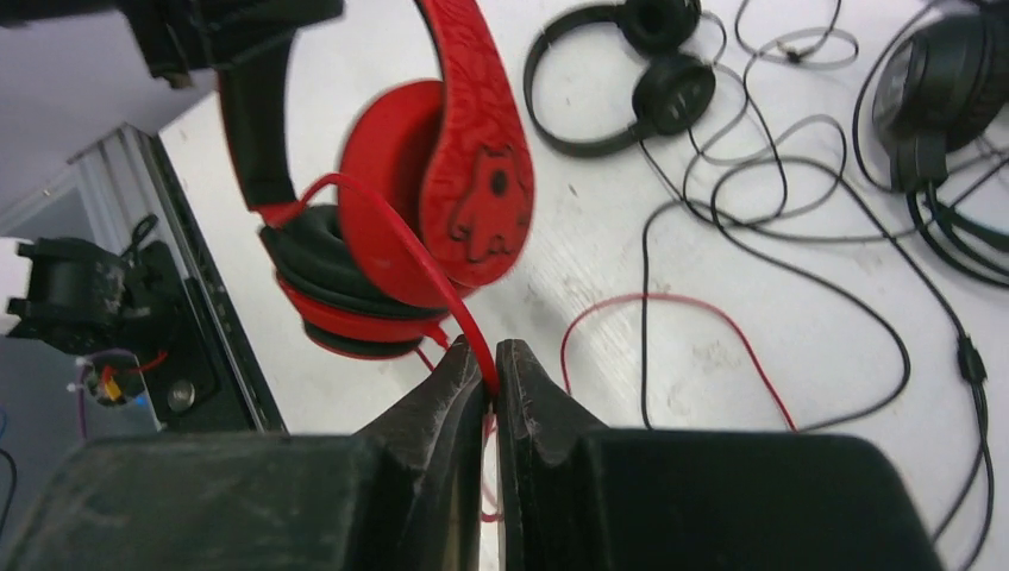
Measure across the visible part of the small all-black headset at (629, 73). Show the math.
Real size ≈ 16.8 cm
Edge pixels: (525, 95), (697, 59)
Apparent size = sqrt((697 - 525)^2 + (95 - 59)^2) = 176 px
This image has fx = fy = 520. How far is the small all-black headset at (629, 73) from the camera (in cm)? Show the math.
Depth = focal length * real size / apparent size = 520 * 16.8 / 176 = 49.6 cm
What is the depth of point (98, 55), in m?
0.567
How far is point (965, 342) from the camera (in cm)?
37.0
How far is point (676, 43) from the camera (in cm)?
46.8
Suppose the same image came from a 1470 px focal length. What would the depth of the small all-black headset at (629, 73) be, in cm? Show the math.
Depth = focal length * real size / apparent size = 1470 * 16.8 / 176 = 140.3 cm
